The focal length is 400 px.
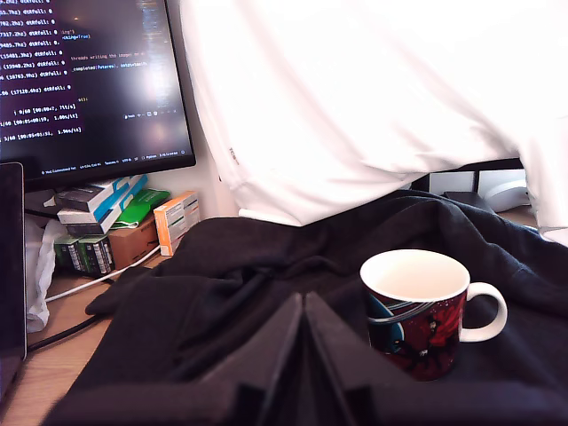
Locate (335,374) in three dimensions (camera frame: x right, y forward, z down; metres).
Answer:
(0.010, 0.083, 0.034)

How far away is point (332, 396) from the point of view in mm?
86

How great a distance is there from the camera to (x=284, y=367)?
93 mm

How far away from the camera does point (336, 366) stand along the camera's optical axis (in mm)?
85

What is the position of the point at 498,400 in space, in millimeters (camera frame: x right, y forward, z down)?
(28, 53, 25)

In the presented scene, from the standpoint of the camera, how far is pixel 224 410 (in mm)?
53

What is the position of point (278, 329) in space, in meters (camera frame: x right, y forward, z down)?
(-0.002, 0.103, 0.030)

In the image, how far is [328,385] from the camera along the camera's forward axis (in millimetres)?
89

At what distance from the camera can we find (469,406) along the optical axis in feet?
0.172

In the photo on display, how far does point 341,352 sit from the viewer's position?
90 mm

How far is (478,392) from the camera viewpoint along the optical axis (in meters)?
0.055

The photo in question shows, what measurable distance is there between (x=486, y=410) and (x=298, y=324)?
0.065 meters

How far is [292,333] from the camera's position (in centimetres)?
10.4

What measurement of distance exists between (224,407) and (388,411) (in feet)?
0.070
